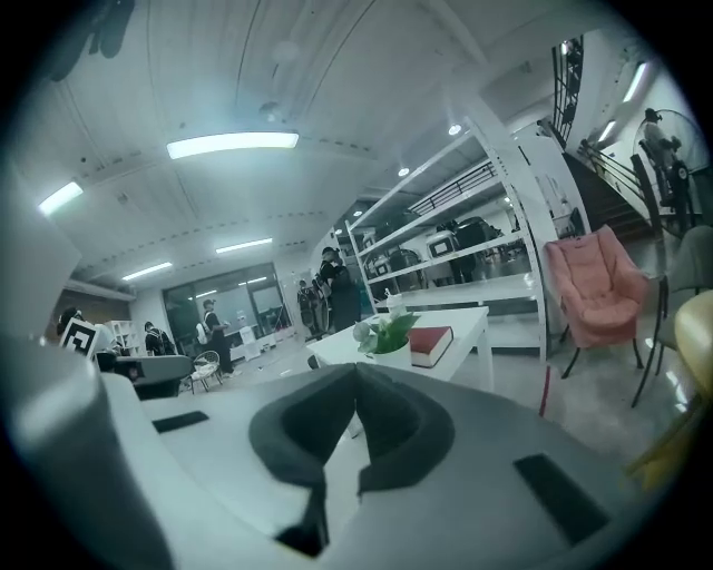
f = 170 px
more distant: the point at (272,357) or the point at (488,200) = The point at (272,357)
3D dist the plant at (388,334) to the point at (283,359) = 11.6 feet
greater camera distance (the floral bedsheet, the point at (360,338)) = No floral bedsheet visible
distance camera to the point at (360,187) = 9.1 feet
